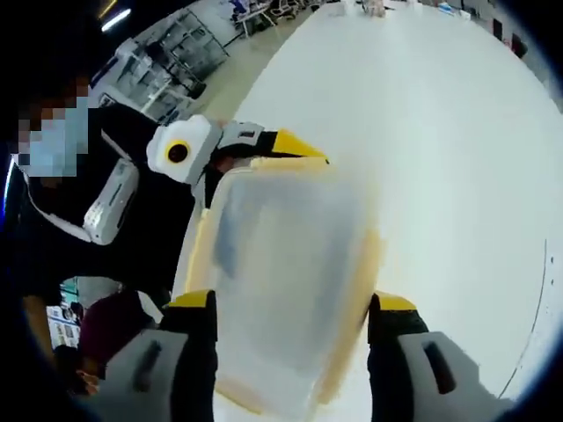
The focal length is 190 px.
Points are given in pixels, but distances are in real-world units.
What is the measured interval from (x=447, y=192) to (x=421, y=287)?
0.091 m

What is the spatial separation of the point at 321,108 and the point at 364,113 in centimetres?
5.9

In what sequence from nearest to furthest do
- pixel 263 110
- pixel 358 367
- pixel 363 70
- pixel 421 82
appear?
pixel 358 367 < pixel 421 82 < pixel 363 70 < pixel 263 110

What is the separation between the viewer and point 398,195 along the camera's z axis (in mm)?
153

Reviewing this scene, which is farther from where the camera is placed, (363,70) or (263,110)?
(263,110)

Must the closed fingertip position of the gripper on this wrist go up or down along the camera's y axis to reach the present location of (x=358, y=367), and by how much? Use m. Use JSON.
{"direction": "down", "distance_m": 0.093}

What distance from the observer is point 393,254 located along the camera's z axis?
0.471 ft

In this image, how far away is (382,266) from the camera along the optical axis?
145 mm

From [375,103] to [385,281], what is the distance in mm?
200

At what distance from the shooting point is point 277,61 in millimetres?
296

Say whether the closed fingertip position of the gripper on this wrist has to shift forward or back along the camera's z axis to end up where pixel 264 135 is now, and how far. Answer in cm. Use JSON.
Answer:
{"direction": "forward", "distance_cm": 3.3}

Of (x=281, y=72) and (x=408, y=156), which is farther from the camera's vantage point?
(x=281, y=72)

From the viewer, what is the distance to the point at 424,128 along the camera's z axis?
0.149 metres

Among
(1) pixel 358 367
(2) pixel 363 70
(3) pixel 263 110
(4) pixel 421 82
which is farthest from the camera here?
(3) pixel 263 110

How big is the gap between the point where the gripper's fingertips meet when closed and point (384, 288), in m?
0.072

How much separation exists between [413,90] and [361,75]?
0.257ft

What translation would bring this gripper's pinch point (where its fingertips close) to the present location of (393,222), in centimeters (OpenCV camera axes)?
(8.0, -4.7, 2.2)

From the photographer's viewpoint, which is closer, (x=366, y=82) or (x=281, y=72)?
(x=366, y=82)

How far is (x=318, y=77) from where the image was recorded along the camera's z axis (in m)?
0.231

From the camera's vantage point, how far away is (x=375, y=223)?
156 mm

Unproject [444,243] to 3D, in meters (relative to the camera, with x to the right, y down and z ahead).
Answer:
(0.136, 0.027, 0.122)

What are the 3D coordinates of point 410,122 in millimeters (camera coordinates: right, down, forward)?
(132, -102, 158)

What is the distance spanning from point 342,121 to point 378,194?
0.328 feet

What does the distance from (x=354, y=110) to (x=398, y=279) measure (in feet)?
0.629

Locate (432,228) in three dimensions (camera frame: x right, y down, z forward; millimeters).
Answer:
(126, 13, 131)

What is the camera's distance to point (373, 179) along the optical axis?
167 millimetres

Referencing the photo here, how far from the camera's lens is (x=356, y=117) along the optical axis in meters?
0.189
